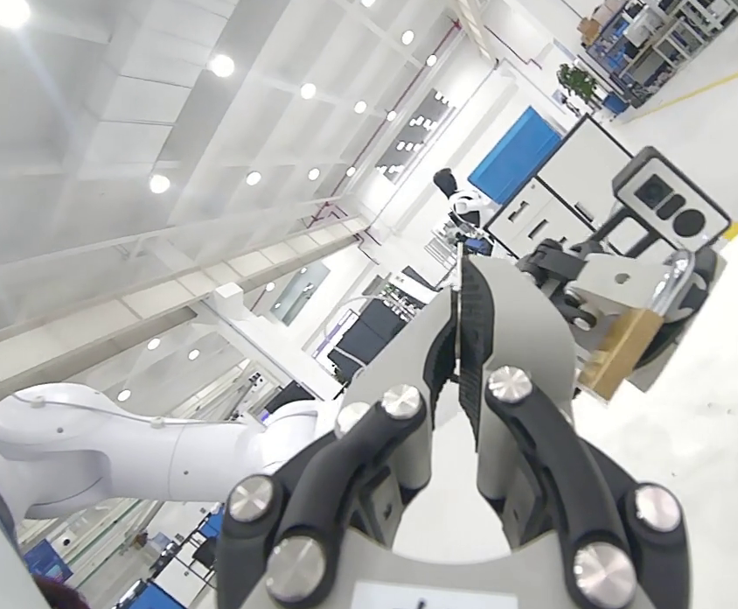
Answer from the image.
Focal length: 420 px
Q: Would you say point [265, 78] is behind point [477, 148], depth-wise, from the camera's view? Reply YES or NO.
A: NO
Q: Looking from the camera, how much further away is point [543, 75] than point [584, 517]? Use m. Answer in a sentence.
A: Relative to the camera, point [543, 75] is deeper than point [584, 517] by 4.89 m.
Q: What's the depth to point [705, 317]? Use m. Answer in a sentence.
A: Measured from the camera, point [705, 317] is 0.39 m away.
